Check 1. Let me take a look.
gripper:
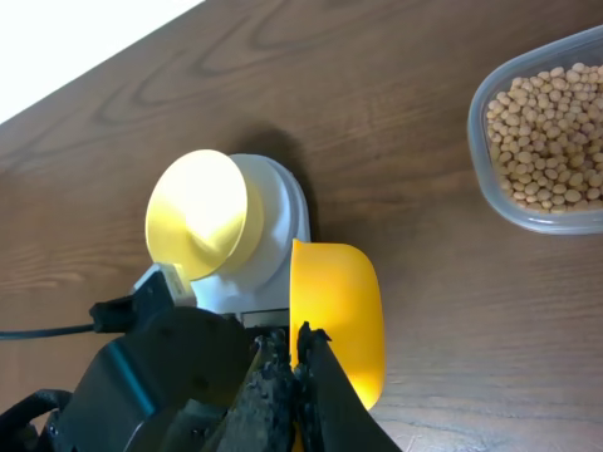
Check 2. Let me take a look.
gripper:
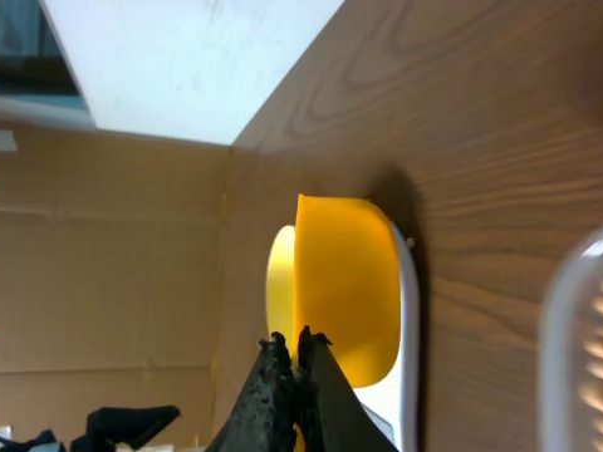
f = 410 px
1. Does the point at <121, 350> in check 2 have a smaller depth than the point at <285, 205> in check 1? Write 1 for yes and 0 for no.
0
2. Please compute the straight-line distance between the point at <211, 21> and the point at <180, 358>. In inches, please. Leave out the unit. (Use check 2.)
32.5
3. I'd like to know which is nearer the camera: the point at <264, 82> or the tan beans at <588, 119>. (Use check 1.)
tan beans at <588, 119>
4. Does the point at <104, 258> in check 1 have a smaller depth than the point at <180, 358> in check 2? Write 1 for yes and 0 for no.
1
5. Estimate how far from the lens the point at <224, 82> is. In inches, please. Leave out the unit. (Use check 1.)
19.3
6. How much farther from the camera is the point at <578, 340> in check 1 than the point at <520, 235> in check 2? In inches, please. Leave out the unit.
1.8
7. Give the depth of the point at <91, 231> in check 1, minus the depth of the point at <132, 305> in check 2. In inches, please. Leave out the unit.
-18.0
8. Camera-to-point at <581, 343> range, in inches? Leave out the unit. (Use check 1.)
11.0
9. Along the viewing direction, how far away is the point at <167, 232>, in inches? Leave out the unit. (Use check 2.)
41.6
